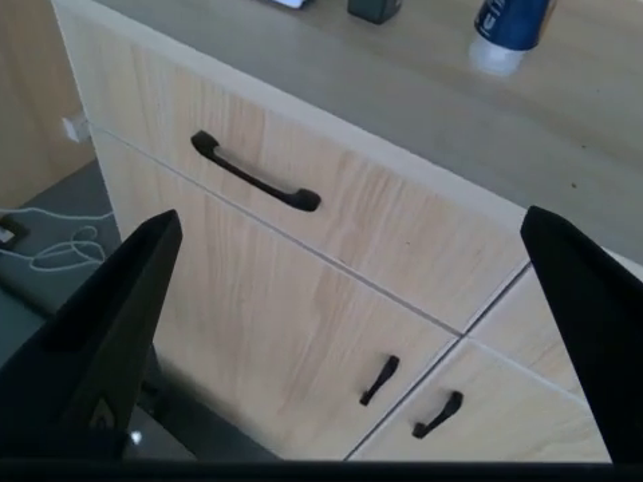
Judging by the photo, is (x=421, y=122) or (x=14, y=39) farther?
(x=14, y=39)

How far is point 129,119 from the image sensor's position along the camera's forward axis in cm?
43.5

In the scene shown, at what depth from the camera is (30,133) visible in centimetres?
130.5

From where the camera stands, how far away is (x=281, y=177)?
37.8 cm

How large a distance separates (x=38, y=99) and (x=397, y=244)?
4.357ft

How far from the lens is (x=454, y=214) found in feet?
1.018

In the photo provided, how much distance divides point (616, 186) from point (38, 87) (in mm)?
1440

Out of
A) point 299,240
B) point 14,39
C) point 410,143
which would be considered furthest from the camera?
point 14,39

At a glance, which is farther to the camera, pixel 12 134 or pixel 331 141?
pixel 12 134

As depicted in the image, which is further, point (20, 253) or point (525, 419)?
point (20, 253)

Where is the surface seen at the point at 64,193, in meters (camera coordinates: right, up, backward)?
(-0.773, 0.143, -1.323)

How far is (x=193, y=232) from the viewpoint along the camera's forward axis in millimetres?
510

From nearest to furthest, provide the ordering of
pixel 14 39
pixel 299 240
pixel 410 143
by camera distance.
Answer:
pixel 410 143
pixel 299 240
pixel 14 39

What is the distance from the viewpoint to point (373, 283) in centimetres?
40.7

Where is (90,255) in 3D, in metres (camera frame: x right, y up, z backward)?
(-0.658, -0.041, -1.253)

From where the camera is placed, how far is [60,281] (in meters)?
1.200

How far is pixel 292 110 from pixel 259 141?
5.2 cm

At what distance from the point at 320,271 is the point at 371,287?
54 millimetres

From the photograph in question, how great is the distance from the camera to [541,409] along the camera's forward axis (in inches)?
15.77

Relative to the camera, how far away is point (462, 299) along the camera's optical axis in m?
0.362

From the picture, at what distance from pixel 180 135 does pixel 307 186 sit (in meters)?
0.138

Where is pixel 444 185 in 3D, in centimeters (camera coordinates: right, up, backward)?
(8.3, 3.8, -29.9)

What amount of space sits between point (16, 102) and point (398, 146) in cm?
132.8
